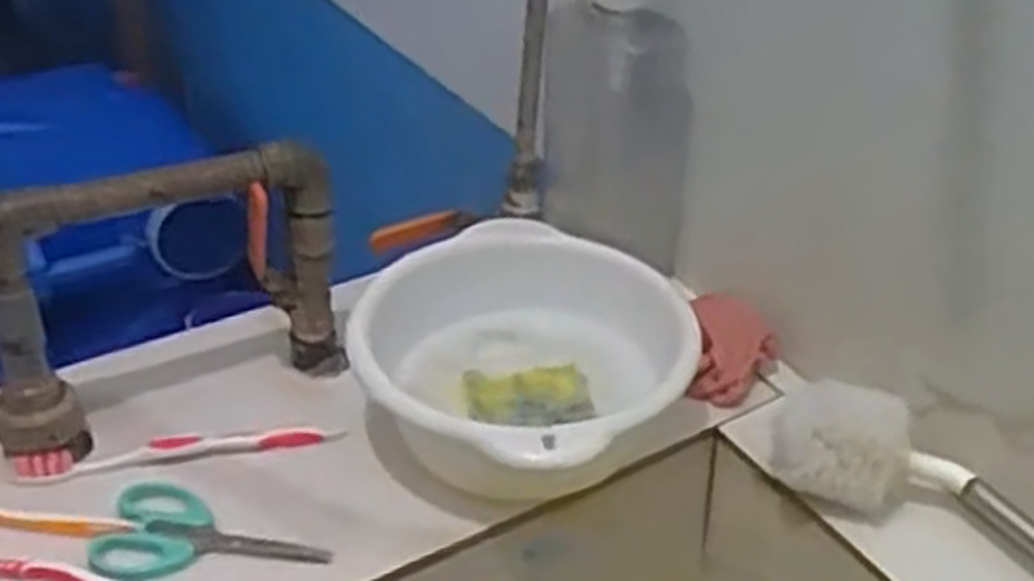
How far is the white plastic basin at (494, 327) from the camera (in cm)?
74.2
